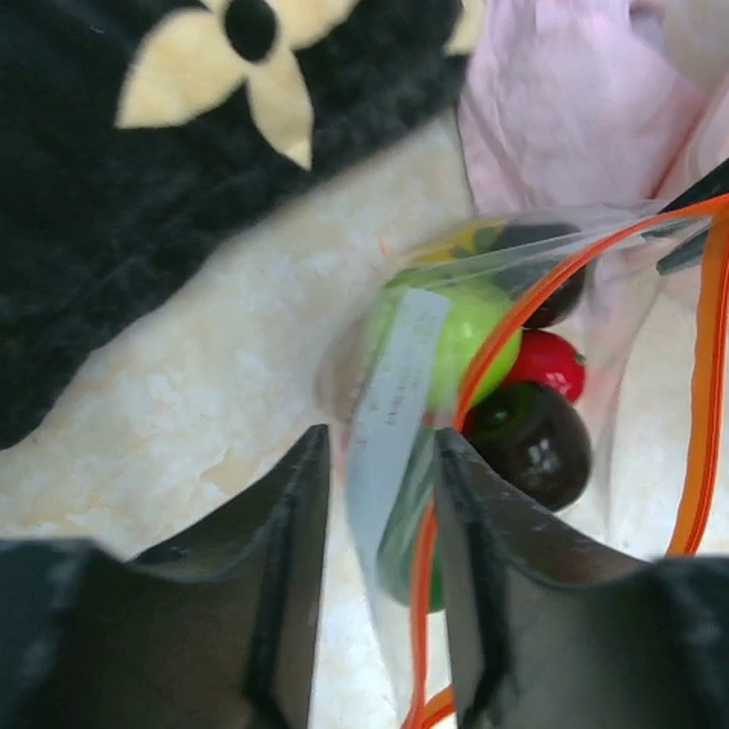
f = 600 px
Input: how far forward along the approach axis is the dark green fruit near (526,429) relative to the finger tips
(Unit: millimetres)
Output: Close to 73 mm.
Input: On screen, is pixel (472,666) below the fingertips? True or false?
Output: True.
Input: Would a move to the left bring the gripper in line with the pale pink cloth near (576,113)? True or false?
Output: False.
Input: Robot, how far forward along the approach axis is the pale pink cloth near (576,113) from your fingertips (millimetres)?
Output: Around 301 mm forward.
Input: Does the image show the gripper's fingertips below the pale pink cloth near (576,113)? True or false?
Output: True.
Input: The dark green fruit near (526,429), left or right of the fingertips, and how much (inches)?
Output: Something like 2.6 in to the right.
